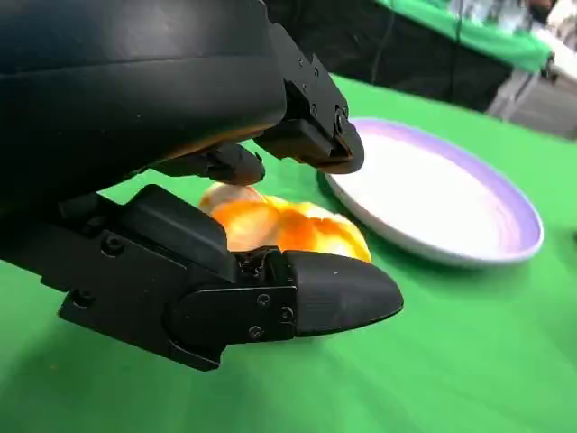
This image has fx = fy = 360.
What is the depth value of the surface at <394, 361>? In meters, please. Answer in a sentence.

Its depth is about 0.184 m.

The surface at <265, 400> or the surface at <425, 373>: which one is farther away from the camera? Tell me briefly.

The surface at <425, 373>, I'd say.

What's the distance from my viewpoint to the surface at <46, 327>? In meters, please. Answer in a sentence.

It's 0.150 m away.

